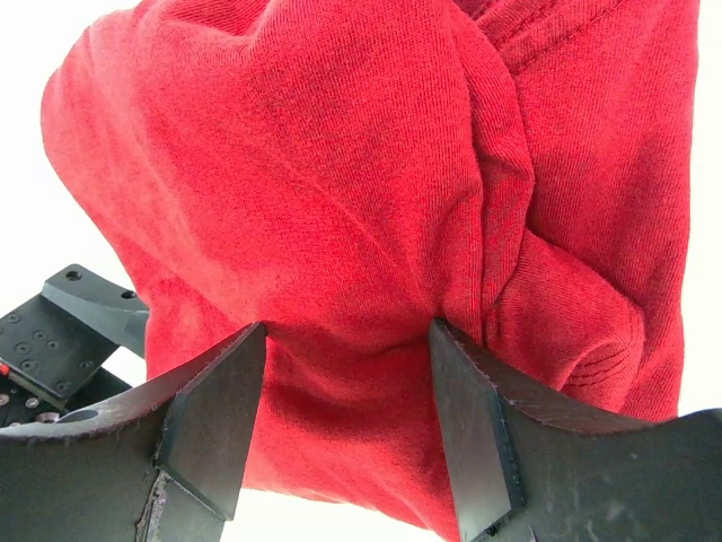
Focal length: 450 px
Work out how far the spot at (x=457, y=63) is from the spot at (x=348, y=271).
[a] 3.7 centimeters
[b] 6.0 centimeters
[b]
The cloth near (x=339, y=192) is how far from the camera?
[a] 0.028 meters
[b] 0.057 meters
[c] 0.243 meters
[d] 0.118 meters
[d]
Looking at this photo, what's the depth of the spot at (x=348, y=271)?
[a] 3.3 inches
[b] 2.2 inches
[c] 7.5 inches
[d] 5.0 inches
[d]
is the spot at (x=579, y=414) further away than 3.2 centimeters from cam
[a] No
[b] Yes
[b]
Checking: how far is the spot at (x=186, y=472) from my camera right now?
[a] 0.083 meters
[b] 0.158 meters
[a]
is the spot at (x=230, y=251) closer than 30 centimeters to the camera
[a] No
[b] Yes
[b]
